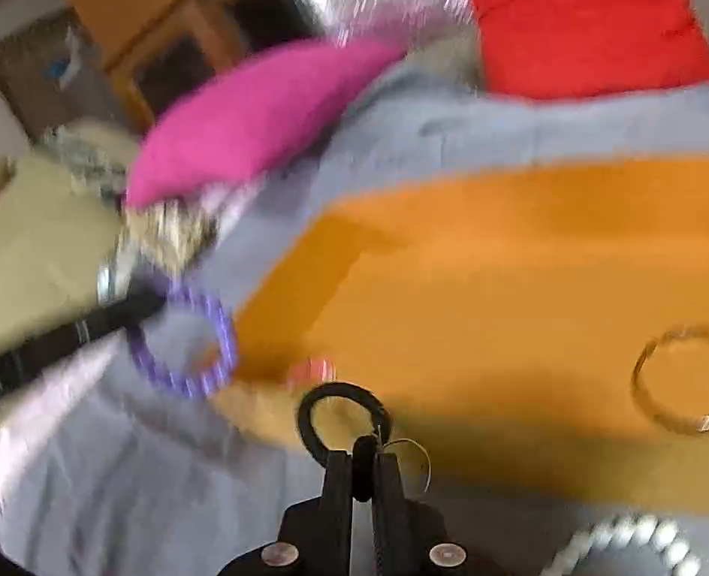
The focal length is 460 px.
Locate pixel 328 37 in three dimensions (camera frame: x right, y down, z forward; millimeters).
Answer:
(-60, -594, 974)

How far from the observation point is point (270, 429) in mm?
274

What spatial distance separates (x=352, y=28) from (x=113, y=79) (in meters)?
0.63

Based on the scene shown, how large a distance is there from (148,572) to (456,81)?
69.5cm

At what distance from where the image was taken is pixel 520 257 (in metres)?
0.32

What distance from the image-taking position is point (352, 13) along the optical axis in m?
0.91

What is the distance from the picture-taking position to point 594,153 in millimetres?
406

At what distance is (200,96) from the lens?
0.66 meters

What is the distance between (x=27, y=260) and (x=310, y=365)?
2.337ft

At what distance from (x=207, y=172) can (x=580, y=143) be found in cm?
43.5

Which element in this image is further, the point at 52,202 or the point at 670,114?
the point at 52,202

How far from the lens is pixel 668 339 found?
7.89 inches

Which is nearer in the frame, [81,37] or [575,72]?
[575,72]

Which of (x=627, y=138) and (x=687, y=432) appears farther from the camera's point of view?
(x=627, y=138)

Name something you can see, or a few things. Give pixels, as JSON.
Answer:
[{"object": "white bead bracelet", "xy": [626, 573]}, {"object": "black ring", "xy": [339, 415]}, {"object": "gold bangle", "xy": [691, 379]}]

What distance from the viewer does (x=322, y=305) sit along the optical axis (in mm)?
390

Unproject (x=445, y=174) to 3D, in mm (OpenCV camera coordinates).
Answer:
(100, -128, 499)

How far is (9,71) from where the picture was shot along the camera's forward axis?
9.933 ft
